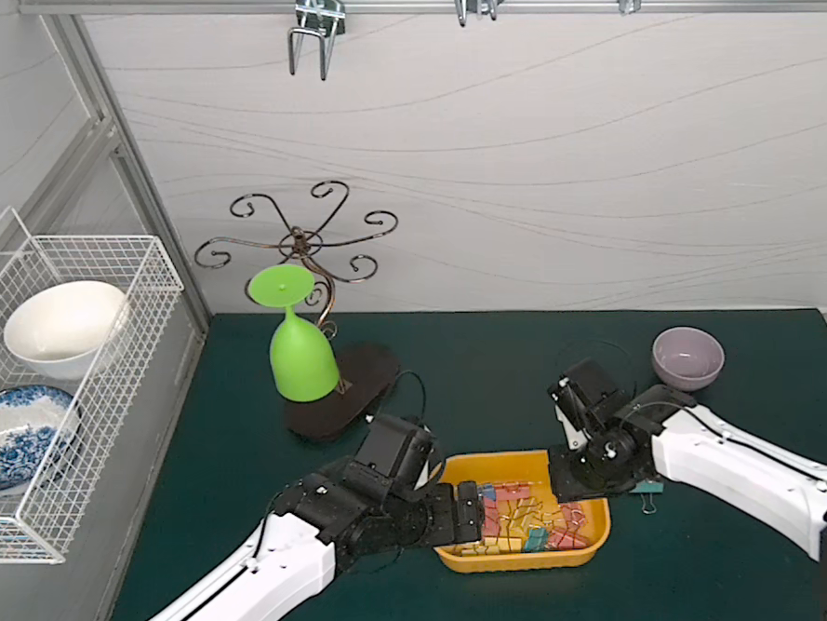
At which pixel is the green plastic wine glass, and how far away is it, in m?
(305, 366), 0.870 m
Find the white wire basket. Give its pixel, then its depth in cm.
(6, 412), 65.5 cm
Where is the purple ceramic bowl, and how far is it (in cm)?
(686, 357), 114.9 cm
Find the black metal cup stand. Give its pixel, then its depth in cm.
(366, 371), 113.9 cm
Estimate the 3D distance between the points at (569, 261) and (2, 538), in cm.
89.4
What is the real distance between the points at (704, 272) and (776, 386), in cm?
23.6
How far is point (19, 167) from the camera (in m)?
0.791
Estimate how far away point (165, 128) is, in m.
0.978
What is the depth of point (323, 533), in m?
0.548
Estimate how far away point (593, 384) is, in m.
0.728
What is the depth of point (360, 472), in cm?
63.3
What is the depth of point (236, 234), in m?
0.890
